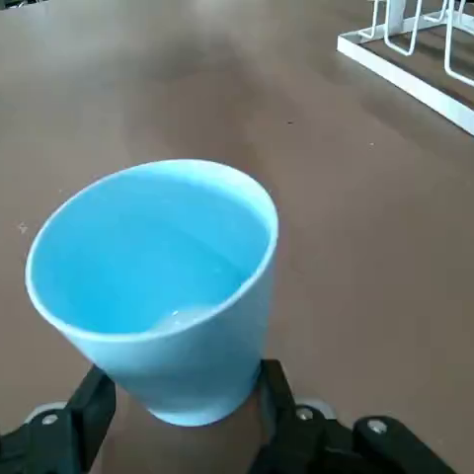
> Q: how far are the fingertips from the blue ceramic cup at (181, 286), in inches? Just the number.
1.4
